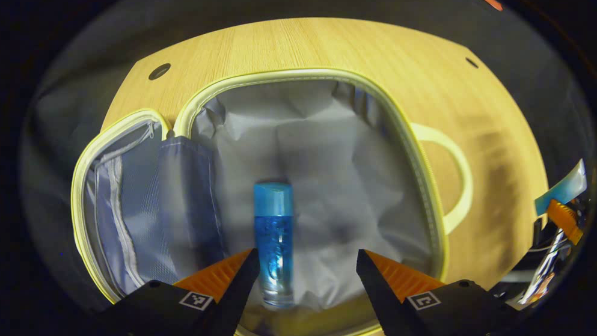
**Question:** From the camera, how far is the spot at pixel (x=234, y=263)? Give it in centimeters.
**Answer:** Approximately 11.6 cm

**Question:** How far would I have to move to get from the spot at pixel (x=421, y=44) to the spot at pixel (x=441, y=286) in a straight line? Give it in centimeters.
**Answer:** Approximately 35.4 cm

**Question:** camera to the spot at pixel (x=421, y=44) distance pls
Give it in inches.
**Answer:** Approximately 7.9 in

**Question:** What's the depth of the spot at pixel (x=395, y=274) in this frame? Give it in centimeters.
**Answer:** Approximately 9.4 cm

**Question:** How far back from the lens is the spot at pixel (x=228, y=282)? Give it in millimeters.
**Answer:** Approximately 90 mm

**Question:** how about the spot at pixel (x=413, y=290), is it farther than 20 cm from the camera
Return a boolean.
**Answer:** False

